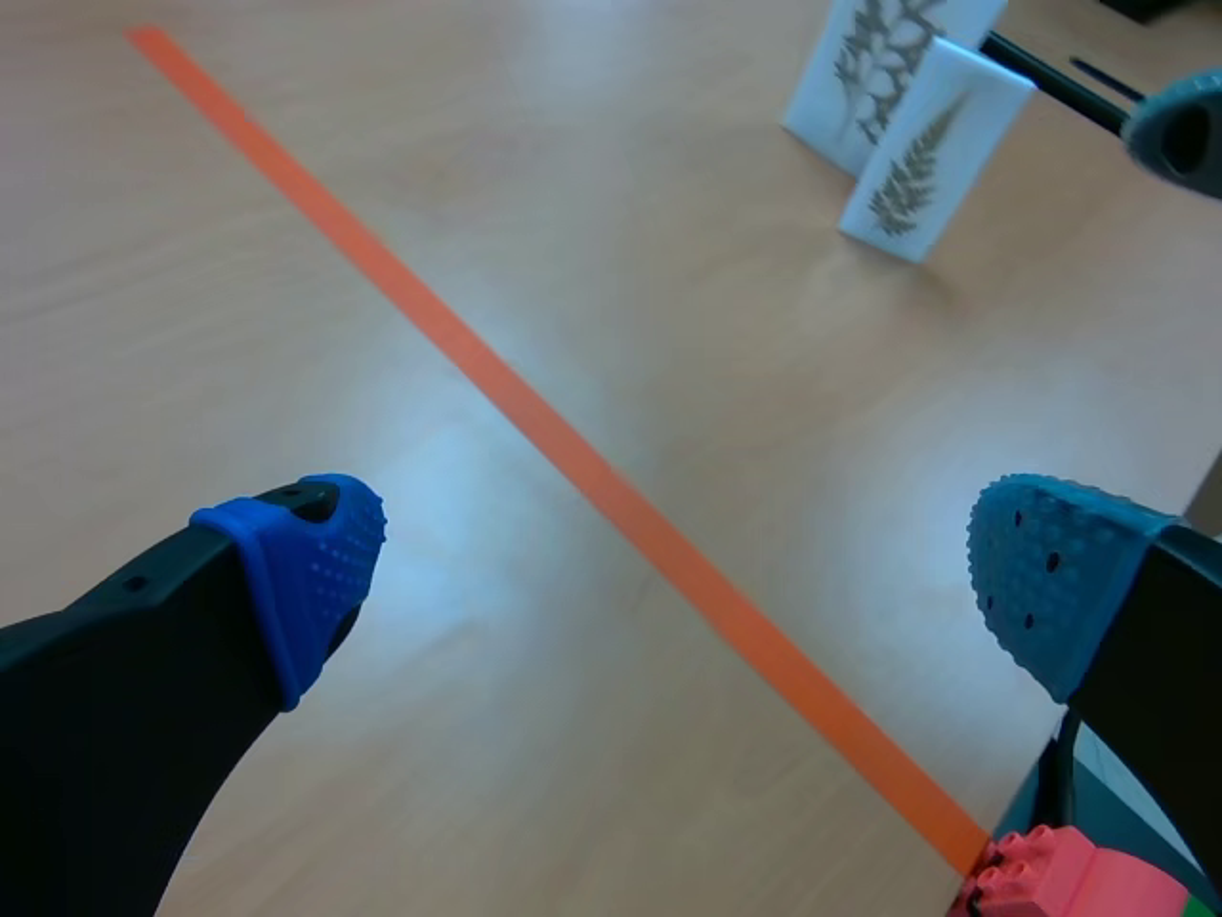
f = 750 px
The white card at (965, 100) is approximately 6 cm in width.
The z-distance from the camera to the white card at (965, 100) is 39 cm.
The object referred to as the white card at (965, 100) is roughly 11 cm long.
